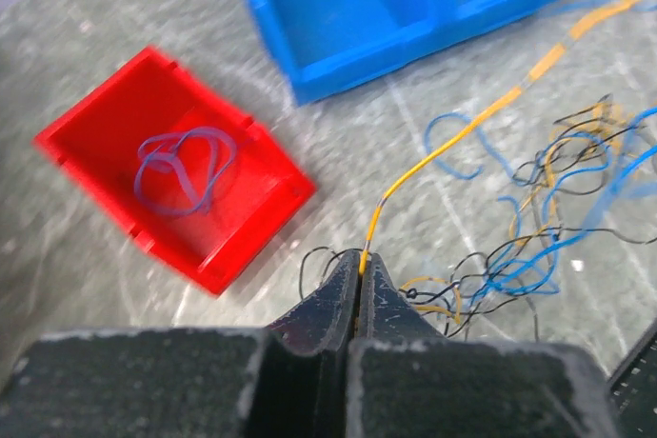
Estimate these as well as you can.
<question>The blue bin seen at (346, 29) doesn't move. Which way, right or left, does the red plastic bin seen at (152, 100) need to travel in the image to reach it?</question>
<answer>Right</answer>
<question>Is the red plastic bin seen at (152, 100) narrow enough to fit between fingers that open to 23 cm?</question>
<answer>Yes</answer>
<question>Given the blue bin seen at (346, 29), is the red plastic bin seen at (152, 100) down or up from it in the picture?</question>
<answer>Down</answer>
